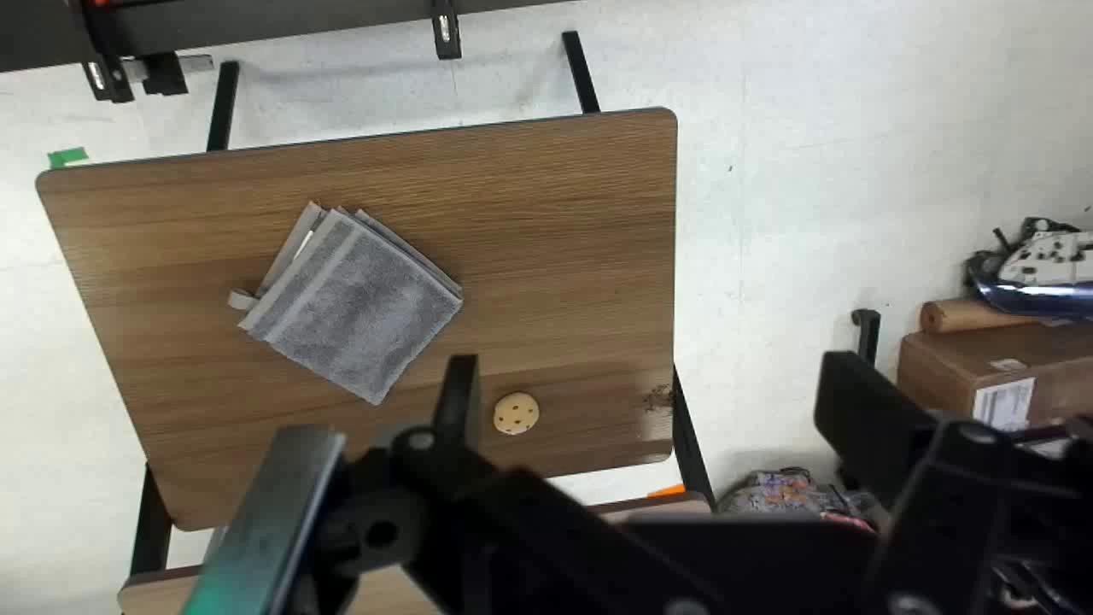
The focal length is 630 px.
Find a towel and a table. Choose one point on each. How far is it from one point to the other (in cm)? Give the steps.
Towel: at (355, 303), depth ≈ 66.1 cm
Table: at (556, 188), depth ≈ 65.0 cm
Offset across the image ≈ 24.3 cm
Depth offset = 66.1 − 65.0 = 1.1 cm
Straight-line distance = √(offset across the image² + depth offset²) = √(24.3² + 1.1²) = 24.3 cm
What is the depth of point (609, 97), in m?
1.26
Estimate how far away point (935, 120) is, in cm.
136.0
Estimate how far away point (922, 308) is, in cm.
157.3
